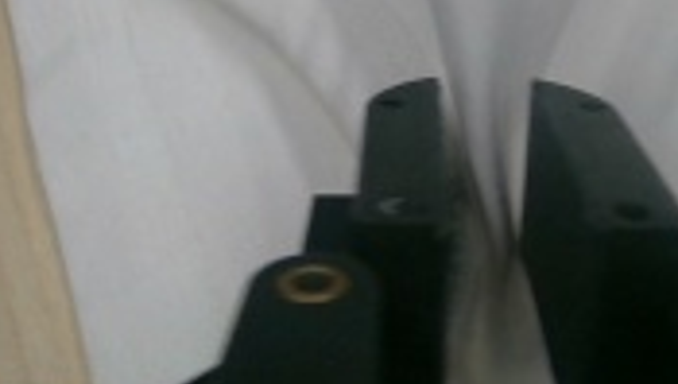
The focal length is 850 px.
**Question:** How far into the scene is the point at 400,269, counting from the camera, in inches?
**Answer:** approximately 3.0in

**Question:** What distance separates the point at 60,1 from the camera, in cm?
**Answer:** approximately 14.6cm

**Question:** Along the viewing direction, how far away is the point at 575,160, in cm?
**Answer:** approximately 8.2cm

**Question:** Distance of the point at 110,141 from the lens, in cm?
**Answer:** approximately 13.9cm

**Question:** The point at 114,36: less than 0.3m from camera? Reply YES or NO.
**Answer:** YES

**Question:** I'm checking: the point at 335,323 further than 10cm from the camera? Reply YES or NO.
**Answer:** NO

